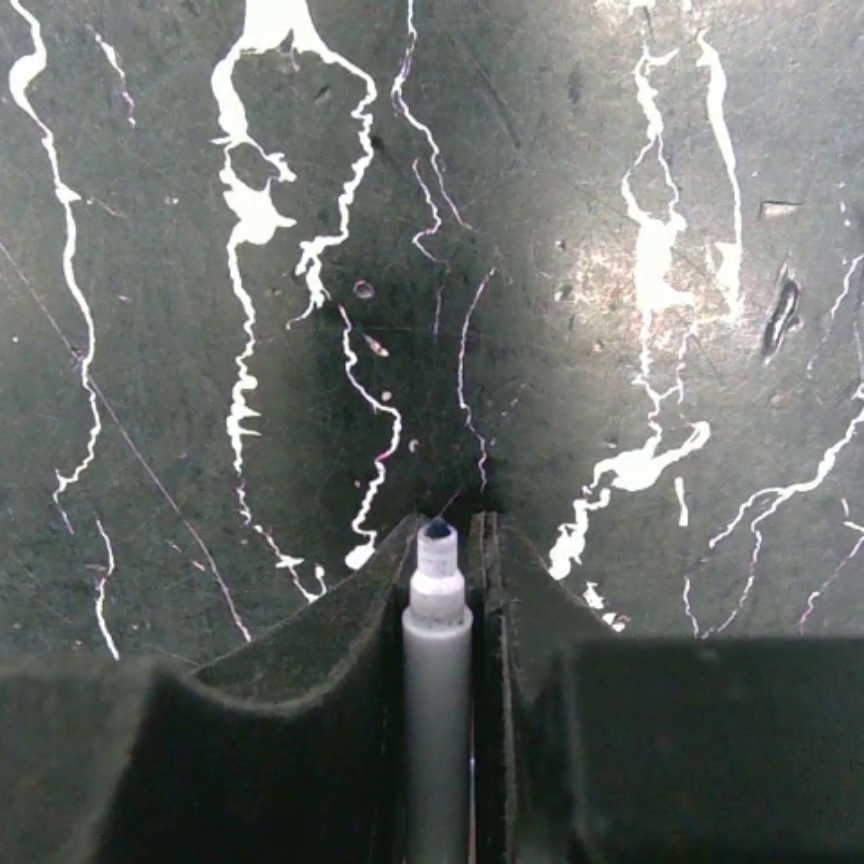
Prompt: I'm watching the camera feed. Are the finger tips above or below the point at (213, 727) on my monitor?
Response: Above

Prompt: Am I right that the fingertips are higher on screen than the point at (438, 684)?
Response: Yes

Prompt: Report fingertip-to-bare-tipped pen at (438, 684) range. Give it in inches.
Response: About 1.7 inches

